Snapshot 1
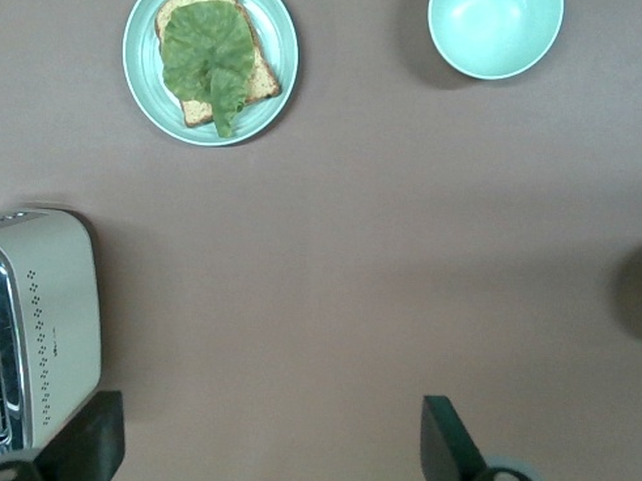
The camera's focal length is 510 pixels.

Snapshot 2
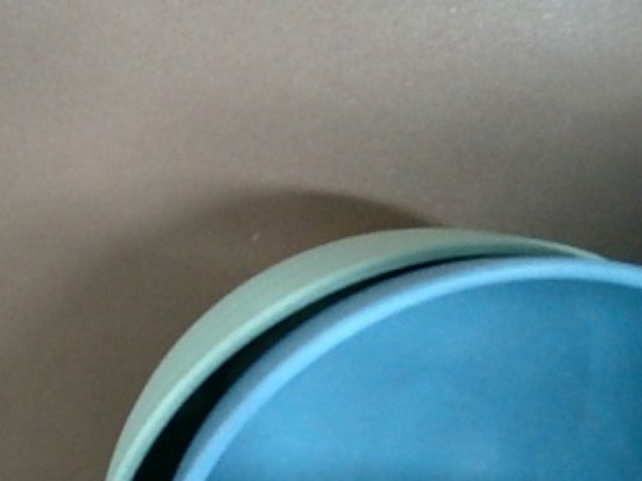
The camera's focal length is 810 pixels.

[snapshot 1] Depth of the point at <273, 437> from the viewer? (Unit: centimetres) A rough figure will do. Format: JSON {"result_cm": 68}
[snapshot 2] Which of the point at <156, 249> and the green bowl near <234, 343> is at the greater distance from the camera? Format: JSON {"result": "point at <156, 249>"}
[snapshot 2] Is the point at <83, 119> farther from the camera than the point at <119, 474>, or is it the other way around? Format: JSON {"result": "point at <83, 119>"}
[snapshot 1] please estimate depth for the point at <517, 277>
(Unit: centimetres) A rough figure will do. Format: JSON {"result_cm": 62}
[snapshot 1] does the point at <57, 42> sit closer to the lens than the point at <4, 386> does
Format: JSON {"result": false}
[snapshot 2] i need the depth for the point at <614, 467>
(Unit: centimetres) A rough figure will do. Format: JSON {"result_cm": 18}
